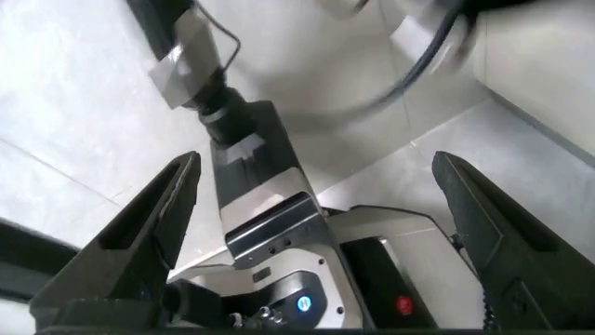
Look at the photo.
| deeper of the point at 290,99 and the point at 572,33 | The point at 290,99 |
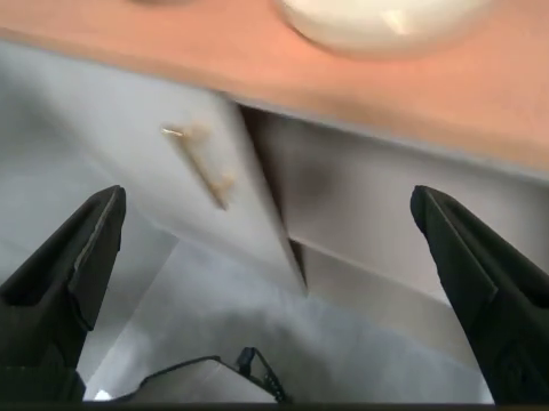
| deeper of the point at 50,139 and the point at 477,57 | The point at 50,139 |
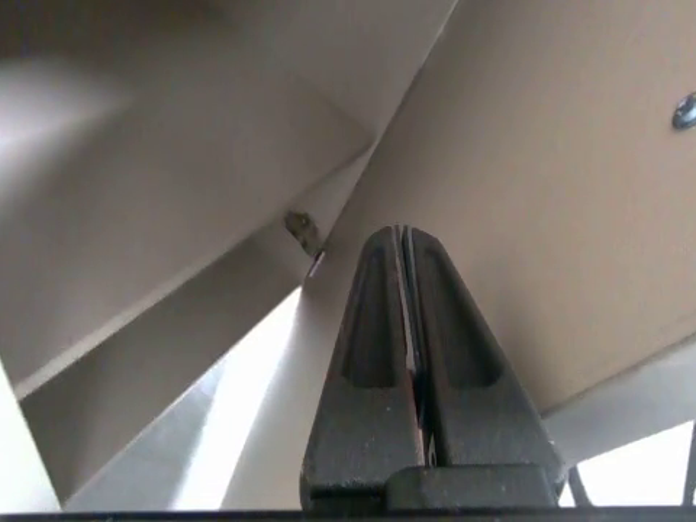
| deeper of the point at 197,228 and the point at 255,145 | The point at 255,145 |
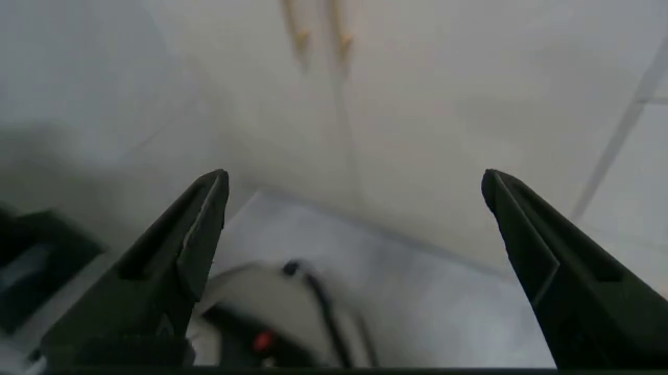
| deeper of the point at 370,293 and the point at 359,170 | The point at 370,293 |
